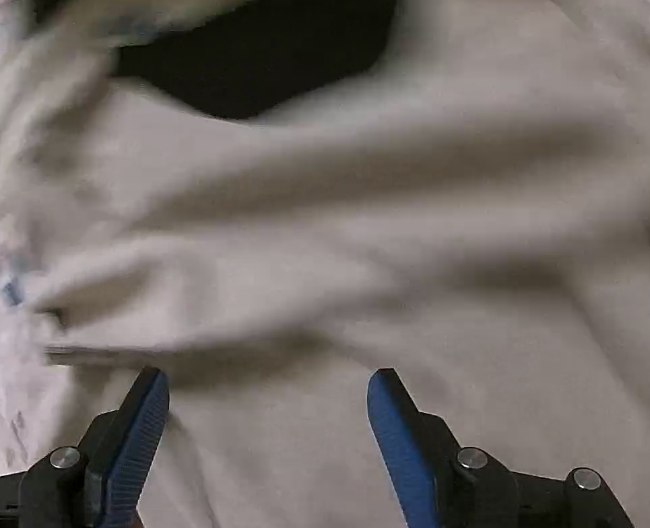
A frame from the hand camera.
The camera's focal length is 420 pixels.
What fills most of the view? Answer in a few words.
Wrinkled beige fabric
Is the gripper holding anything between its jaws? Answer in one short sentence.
No, its jaws are open and nothing is gripped between them.
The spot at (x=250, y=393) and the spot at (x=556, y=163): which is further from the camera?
The spot at (x=250, y=393)
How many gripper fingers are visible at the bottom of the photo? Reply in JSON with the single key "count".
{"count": 2}
